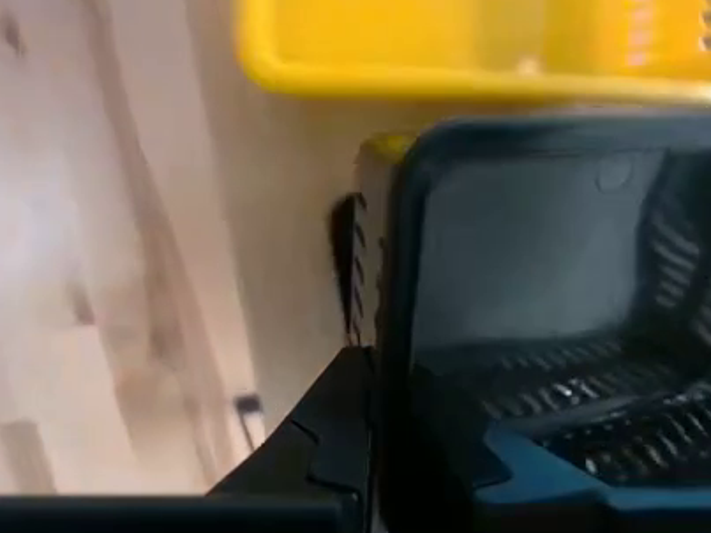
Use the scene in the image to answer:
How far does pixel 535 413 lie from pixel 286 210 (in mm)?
202

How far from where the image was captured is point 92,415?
319 millimetres

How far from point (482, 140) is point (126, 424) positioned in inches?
12.06

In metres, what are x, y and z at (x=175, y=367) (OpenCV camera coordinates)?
(-0.106, 0.060, 0.331)

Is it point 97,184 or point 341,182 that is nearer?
point 97,184

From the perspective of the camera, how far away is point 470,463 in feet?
0.211

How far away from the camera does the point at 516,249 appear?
0.185 m

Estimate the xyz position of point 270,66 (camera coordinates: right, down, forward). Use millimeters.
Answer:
(-19, -44, 126)

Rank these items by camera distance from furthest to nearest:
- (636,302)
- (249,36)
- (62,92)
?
(62,92), (636,302), (249,36)

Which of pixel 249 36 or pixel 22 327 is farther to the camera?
pixel 22 327

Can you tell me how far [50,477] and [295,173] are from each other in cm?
22.6

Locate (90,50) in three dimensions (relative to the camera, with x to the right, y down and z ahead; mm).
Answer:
(-141, -115, 300)

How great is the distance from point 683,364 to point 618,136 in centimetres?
14.8

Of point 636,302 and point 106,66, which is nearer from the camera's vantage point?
point 636,302

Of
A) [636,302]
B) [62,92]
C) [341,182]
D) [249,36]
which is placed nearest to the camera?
[249,36]

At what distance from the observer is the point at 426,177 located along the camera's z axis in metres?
0.082

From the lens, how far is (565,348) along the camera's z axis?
0.666ft

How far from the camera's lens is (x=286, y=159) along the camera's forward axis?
1.113 feet

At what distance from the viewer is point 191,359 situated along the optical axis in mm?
333

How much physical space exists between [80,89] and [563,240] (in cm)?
25.6

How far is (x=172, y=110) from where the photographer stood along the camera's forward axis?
316mm

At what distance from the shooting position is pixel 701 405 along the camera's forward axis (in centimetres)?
19.6

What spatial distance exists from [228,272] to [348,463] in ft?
0.926
